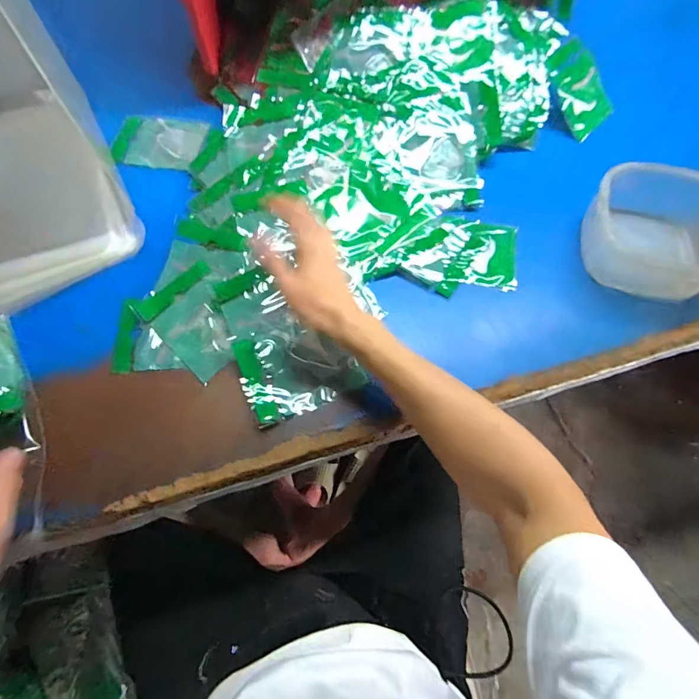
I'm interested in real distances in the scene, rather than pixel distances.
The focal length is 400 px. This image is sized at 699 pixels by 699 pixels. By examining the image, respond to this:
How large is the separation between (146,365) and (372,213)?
0.333m

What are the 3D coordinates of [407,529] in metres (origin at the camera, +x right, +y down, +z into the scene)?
(0.089, 0.277, 0.609)

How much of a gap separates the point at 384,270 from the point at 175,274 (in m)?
0.266

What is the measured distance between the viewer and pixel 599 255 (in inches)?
19.83

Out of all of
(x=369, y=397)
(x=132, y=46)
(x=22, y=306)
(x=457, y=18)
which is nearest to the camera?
(x=369, y=397)

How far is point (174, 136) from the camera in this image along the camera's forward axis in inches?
24.22

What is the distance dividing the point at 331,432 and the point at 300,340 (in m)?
0.115

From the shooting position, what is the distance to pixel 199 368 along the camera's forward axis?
1.525 ft

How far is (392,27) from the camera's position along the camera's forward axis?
1.849ft

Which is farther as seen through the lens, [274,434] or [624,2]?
[624,2]

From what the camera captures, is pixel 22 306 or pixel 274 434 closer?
pixel 274 434

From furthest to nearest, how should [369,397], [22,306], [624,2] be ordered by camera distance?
[624,2] > [22,306] > [369,397]

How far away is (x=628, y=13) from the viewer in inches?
36.54

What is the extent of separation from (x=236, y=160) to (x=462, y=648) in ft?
2.420

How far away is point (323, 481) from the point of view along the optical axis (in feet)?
3.517

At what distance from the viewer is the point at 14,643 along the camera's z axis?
0.917 m

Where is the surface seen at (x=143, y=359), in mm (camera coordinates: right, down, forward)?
(-242, 12, 466)

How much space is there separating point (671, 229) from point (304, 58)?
1.834ft

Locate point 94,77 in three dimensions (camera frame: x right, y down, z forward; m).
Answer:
(-0.436, -0.465, 0.679)

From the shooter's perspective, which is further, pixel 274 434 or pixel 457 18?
pixel 457 18

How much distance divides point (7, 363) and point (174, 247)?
0.224 m

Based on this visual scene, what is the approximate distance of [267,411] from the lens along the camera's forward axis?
433 mm

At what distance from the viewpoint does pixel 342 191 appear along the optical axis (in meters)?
0.528
